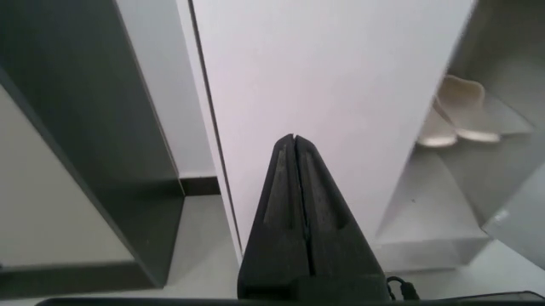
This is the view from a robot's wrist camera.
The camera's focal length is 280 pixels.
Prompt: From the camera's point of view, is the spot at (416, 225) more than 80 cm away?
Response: nope

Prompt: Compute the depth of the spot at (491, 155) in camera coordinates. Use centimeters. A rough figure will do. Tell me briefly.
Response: Somewhere near 56 cm.

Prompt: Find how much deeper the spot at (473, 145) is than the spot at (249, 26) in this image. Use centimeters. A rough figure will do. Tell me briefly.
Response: The spot at (473, 145) is 34 cm farther back.

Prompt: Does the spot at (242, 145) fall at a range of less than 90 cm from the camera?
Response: yep

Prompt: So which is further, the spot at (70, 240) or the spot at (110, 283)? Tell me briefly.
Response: The spot at (110, 283), I'd say.

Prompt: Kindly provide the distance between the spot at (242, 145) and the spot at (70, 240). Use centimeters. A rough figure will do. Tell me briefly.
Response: approx 38 cm

